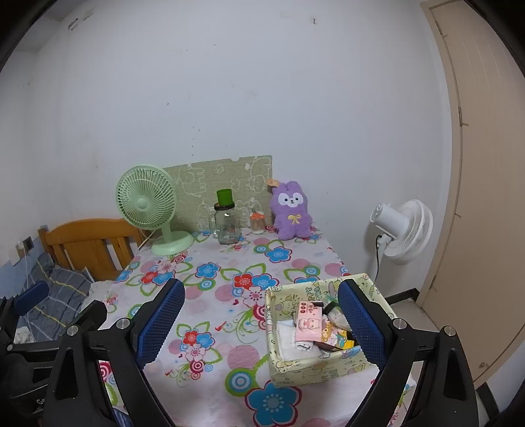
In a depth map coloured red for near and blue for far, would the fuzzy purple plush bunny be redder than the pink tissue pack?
no

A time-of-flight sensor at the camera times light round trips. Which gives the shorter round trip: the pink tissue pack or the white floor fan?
the pink tissue pack

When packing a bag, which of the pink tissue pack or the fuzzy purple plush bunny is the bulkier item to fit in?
the fuzzy purple plush bunny

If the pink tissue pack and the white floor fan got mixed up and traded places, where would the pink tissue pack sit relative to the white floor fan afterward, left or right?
right

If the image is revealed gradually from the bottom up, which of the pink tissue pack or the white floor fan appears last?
the white floor fan

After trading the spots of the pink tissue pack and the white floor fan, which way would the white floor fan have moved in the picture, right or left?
left

